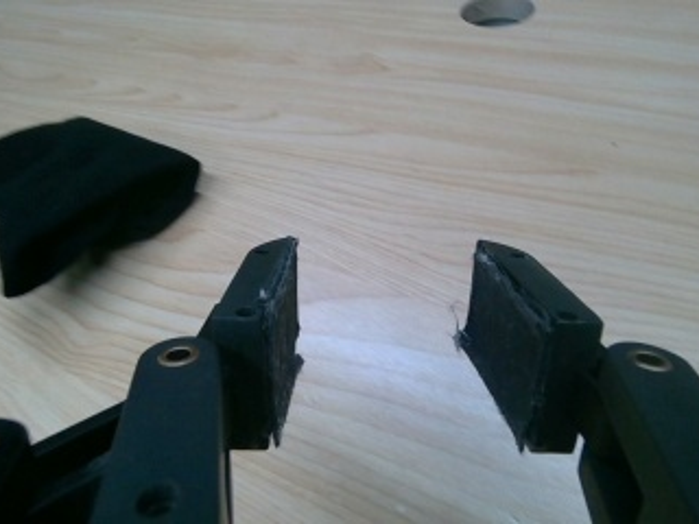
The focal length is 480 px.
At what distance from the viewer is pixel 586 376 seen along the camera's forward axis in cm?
6.7

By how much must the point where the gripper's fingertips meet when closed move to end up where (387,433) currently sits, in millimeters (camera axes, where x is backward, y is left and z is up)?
(-44, -4, -50)

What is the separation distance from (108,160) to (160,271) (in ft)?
0.201

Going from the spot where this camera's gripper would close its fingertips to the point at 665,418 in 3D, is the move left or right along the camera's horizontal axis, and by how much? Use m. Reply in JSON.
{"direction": "right", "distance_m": 0.028}

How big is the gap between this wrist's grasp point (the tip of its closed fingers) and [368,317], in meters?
0.075

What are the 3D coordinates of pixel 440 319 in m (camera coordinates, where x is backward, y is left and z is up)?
(-0.180, -0.034, -0.022)

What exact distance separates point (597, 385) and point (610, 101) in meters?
0.233

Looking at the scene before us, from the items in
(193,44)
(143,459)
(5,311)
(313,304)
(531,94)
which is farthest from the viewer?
(193,44)

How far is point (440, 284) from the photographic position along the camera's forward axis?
191mm

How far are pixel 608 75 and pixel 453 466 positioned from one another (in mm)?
232

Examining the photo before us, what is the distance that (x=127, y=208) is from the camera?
221 mm

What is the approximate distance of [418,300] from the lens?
188 mm

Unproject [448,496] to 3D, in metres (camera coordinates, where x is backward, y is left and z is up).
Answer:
(-0.142, -0.030, -0.070)

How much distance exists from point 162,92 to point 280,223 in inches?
6.78

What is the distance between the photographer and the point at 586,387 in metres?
0.067

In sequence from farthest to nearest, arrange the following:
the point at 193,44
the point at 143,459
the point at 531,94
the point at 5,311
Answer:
the point at 193,44
the point at 531,94
the point at 5,311
the point at 143,459

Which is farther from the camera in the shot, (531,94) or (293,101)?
(293,101)

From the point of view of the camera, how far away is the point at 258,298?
75 mm

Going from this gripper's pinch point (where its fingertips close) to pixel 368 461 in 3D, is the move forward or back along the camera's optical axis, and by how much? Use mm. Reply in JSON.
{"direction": "forward", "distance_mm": 39}

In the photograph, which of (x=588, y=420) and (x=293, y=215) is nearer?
(x=588, y=420)

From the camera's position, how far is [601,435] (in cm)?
6.5

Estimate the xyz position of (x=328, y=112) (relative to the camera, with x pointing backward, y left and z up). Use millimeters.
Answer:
(-280, 12, 89)

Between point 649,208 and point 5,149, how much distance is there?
0.311m

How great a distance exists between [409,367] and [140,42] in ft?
1.194

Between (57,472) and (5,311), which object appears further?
(5,311)

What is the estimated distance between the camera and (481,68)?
286 mm

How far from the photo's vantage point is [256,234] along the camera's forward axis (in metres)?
0.225
